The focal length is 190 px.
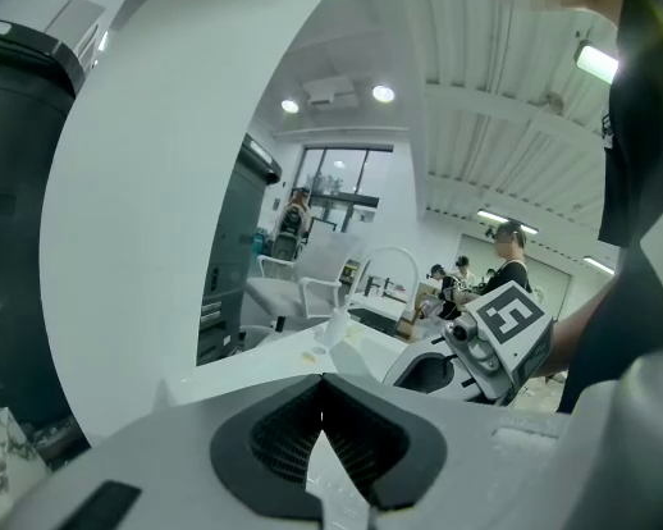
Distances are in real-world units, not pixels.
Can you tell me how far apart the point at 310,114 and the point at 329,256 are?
623.2 cm

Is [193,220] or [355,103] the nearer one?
[193,220]

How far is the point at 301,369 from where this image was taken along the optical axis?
41.3 centimetres

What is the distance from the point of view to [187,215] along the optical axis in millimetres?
205

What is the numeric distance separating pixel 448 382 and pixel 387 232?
18.182 feet

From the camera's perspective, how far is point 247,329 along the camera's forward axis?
125.3 centimetres

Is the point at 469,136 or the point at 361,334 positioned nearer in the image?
the point at 361,334

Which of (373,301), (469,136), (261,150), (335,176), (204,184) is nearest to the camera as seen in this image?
(204,184)

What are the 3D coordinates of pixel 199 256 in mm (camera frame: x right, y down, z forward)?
(-183, -13, 235)

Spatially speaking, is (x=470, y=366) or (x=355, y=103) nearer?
(x=470, y=366)

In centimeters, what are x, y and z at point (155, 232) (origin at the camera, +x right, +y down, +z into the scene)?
(-20.3, -4.0, 17.5)

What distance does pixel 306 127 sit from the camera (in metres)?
5.614

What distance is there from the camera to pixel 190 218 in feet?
0.684

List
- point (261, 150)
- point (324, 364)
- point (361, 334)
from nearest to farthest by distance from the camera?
1. point (324, 364)
2. point (261, 150)
3. point (361, 334)

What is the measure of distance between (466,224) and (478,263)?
1.054m

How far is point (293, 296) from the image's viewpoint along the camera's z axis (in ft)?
3.454

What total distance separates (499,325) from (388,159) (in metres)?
6.547

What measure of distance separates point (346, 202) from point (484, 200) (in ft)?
13.204

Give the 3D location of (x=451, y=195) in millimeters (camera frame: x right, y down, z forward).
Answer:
(2464, -1452, 3543)

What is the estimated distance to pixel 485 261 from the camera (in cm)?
434.7

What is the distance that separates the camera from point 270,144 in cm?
622.6

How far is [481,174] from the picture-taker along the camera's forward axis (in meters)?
2.512

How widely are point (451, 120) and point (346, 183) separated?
15.054 ft
